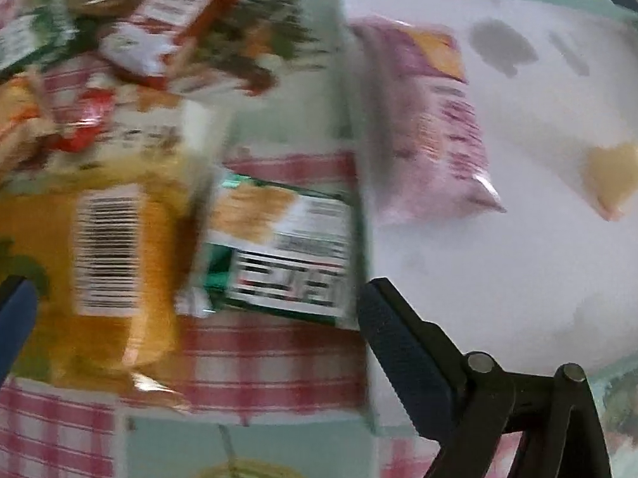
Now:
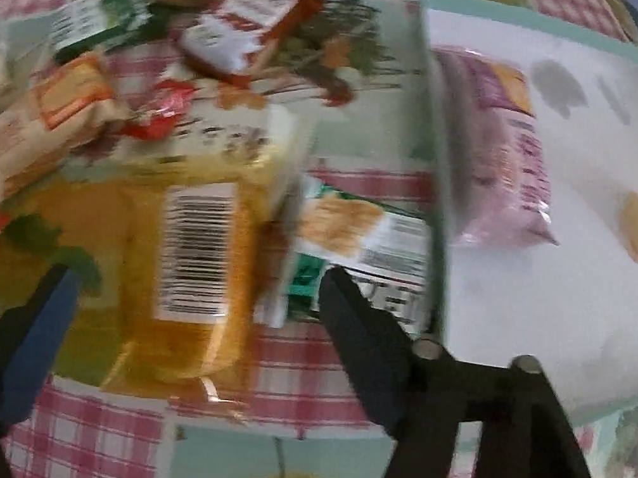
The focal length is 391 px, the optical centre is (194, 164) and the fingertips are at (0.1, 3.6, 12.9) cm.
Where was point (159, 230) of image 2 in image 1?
[73, 233]
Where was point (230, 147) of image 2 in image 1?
[147, 147]
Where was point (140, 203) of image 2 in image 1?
[57, 210]
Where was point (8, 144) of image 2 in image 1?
out of view
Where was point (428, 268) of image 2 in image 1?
[350, 249]
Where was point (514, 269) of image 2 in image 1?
[456, 241]
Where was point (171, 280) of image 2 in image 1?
[88, 278]
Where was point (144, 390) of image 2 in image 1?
[93, 385]
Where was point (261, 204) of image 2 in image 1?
[177, 200]
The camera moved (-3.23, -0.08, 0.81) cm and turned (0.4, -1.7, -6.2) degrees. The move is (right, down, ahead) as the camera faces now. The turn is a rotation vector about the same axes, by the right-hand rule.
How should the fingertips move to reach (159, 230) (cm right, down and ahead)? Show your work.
In image 1: (73, 233)
Lens distortion: too large to triangulate
Depth by eye ≈ 13.6 cm
Right of the camera = (x - centre x) · depth / focal length = (159 - 194) · 13.6 / 391 = -1.2 cm
Down from the camera = (y - centre y) · depth / focal length = (230 - 164) · 13.6 / 391 = 2.3 cm
From the fingertips = (right, down, depth) - fingertips = (-1.2, 2.3, 13.6) - (0.1, 3.6, 12.9) = (-1.3, -1.3, 0.7) cm
Between the fingers? maybe
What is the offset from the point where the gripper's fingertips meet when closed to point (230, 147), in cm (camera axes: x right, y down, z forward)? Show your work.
In image 1: (147, 147)
Lens distortion: small
Without the rotation = (147, 147) rotated by (-0.4, 1.7, 6.2) degrees = (161, 145)
Disparity in x = 161 - 230 = -69 px
Pixels from centre = 161 - 194 = -33 px
Depth = (focal length · move right - pixels from centre · move ahead) / disparity = (391 · (-3.23) - (-33) · 0.81) / (-69) = (-1262.93 - (-26.73)) / (-69) = -1236.2 / (-69) = 17.9 cm
Right of the camera = (x - centre x) · depth / focal length = (230 - 194) · 17.9 / 391 = 1.6 cm
Down from the camera = (y - centre y) · depth / focal length = (147 - 164) · 17.9 / 391 = -0.8 cm
From the fingertips = (right, down, depth) - fingertips = (1.6, -0.8, 17.9) - (0.1, 3.6, 12.9) = (1.5, -4.4, 5.0) cm
Between the fingers? no
